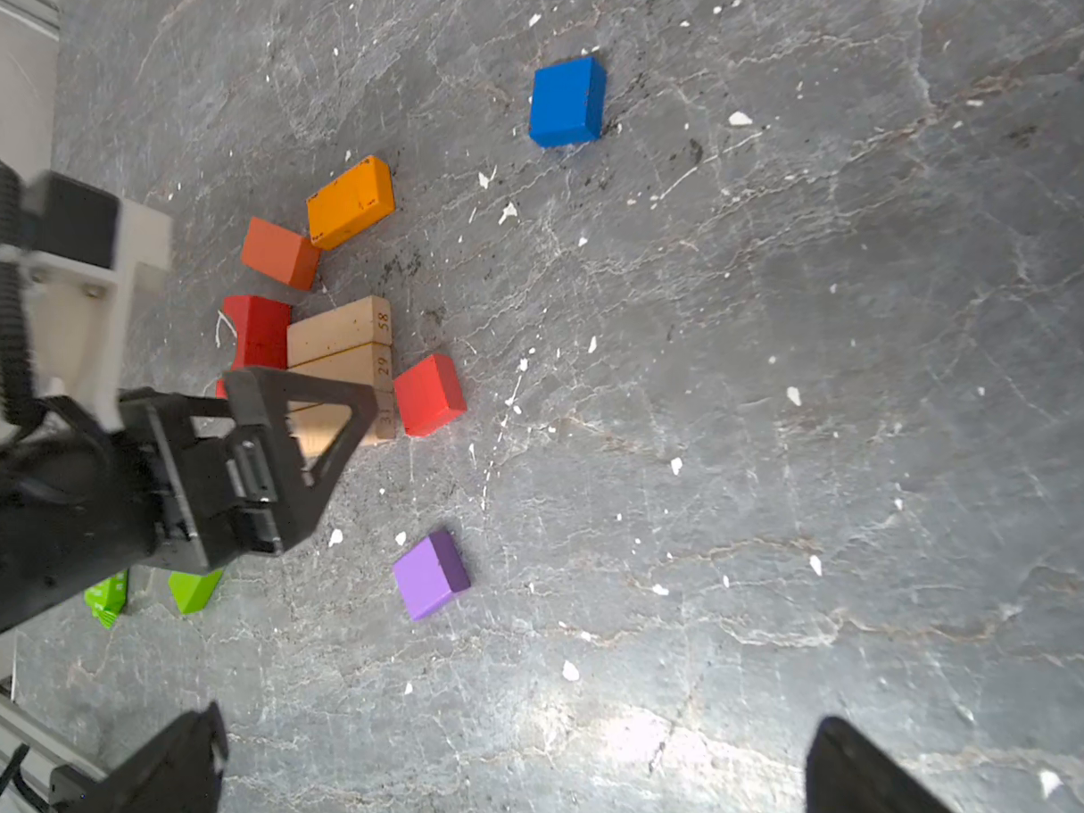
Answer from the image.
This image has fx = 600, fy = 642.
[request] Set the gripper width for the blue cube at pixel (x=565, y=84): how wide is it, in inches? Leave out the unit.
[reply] 1.3
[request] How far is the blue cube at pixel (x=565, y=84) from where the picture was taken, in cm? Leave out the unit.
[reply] 26.8
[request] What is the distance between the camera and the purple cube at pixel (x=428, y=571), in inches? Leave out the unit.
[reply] 11.4
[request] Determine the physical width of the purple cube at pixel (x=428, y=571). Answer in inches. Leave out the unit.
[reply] 1.4
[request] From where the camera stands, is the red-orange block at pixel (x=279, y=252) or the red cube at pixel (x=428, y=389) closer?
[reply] red cube
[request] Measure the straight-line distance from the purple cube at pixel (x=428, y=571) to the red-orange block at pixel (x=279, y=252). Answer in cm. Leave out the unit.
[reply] 21.4
